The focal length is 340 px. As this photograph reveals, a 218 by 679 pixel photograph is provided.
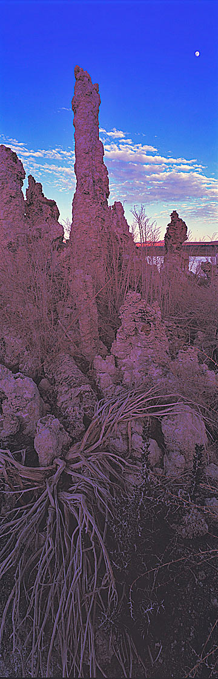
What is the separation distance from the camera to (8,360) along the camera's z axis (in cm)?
238

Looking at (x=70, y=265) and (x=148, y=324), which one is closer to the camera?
(x=148, y=324)

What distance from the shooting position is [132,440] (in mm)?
1613

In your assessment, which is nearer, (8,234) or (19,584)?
(19,584)

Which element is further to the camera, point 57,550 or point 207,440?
point 207,440

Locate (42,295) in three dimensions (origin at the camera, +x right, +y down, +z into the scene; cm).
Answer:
(-50, -33, 258)

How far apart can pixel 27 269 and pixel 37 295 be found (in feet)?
1.22

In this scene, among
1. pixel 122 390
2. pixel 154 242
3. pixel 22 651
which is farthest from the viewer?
pixel 154 242

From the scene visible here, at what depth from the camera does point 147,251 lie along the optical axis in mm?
3576

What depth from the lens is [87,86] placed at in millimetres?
3707

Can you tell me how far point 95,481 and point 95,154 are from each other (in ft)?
11.3

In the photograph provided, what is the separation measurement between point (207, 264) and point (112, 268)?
7.63 ft

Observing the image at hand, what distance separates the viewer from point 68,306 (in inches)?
105

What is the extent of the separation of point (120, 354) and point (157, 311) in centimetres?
37

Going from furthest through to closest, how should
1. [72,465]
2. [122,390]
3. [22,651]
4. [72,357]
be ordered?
[72,357] > [122,390] > [72,465] > [22,651]

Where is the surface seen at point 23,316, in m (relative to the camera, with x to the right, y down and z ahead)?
(-0.61, -0.16, 2.47)

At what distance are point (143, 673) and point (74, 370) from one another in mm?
1395

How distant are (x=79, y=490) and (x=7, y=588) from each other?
1.33 feet

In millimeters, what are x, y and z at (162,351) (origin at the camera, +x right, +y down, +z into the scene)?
(324, 75, 2074)

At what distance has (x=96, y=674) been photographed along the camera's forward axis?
99cm

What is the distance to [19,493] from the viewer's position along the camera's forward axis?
1.49m

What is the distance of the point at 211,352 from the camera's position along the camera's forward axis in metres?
2.38

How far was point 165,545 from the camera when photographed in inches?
46.0
